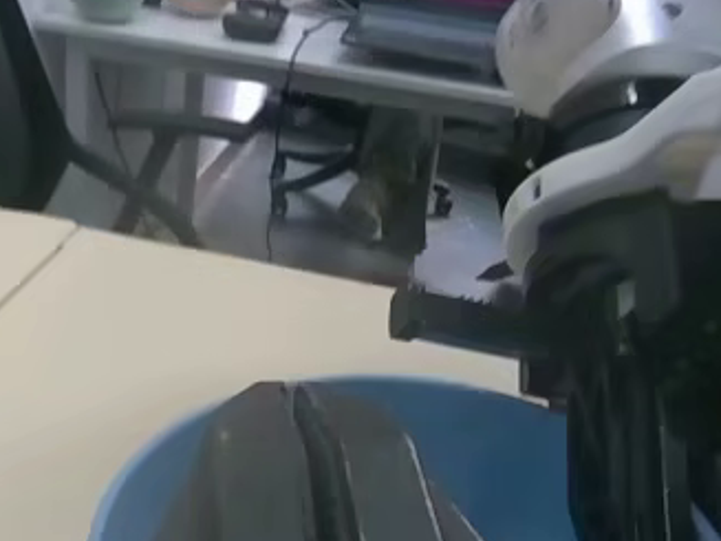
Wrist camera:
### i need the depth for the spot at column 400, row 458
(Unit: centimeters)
7.5 cm

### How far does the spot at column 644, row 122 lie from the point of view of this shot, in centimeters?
21.5 cm

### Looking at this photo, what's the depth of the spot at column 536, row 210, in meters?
0.235 m

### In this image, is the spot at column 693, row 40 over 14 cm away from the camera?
yes

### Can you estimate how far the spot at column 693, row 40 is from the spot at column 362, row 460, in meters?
0.208 m

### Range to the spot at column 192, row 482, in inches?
2.8 in

